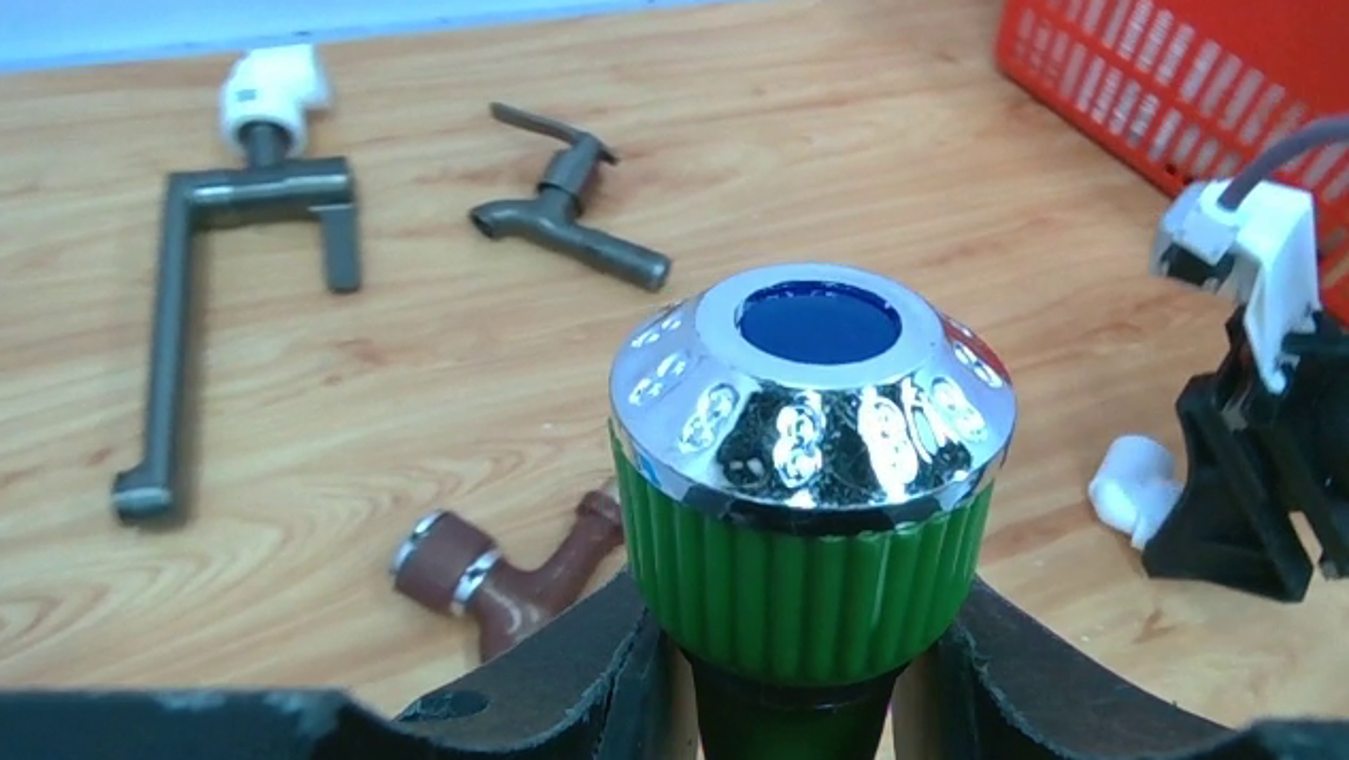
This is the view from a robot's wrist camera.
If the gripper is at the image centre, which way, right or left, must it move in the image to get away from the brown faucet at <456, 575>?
Right.
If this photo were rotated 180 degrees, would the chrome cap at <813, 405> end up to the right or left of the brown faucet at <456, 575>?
Left.
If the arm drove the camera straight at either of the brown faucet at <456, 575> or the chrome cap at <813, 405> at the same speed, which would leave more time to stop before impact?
The brown faucet.
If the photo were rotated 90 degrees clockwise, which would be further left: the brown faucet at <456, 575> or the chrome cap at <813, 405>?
The brown faucet.
